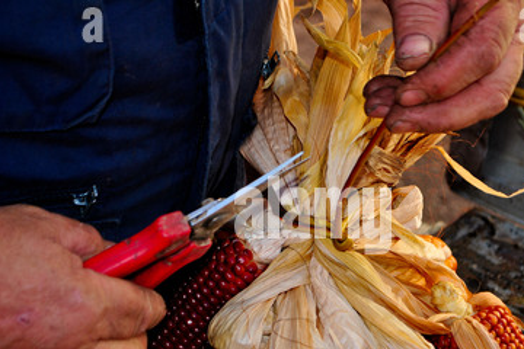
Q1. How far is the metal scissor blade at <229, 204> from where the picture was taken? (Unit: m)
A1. 0.318 m.

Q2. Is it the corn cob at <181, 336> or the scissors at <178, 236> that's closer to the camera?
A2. The scissors.

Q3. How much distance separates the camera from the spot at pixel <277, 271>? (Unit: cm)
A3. 40.1 cm.

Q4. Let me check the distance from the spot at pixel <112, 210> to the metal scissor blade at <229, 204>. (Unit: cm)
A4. 9.4 cm.

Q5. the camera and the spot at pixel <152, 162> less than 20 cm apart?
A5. No.

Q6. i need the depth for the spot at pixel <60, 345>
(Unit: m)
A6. 0.302 m.

